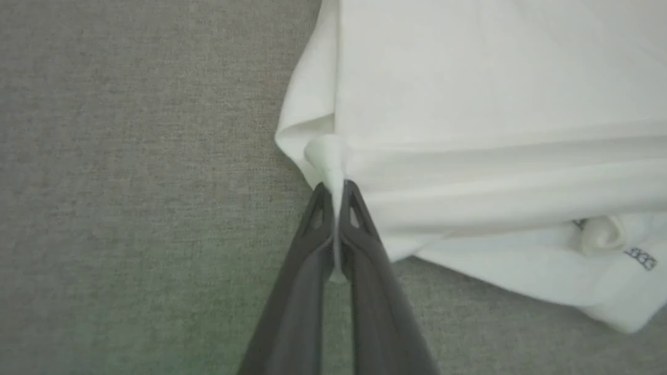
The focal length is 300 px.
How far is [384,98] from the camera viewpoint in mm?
138

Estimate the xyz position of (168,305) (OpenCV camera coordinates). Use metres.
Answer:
(-0.057, 0.040, 0.102)

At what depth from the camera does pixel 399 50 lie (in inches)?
5.88

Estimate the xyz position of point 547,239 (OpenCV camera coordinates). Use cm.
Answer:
(9.4, 2.3, 13.4)

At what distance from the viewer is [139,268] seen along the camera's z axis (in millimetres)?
104

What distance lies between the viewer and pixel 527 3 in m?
0.179

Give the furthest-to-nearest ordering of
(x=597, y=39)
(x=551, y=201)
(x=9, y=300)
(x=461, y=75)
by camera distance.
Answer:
(x=597, y=39), (x=461, y=75), (x=551, y=201), (x=9, y=300)

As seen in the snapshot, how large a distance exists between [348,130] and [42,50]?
5.90 inches

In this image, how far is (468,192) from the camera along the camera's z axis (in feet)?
0.418

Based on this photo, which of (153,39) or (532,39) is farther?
(532,39)

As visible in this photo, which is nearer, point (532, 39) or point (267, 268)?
point (267, 268)

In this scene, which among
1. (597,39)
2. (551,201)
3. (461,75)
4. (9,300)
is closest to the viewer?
(9,300)

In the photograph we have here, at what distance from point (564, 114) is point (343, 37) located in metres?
0.121

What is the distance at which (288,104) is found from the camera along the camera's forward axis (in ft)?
0.411

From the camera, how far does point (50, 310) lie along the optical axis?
3.78 inches

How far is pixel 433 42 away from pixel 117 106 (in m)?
0.155

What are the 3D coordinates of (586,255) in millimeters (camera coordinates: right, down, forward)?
(111, 30, 133)

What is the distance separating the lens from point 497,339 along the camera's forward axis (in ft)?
0.377

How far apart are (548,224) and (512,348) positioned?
0.054 m

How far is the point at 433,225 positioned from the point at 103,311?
121mm

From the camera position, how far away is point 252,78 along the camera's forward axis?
136 mm

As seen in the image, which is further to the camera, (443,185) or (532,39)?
(532,39)

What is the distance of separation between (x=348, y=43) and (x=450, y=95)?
2.22 inches
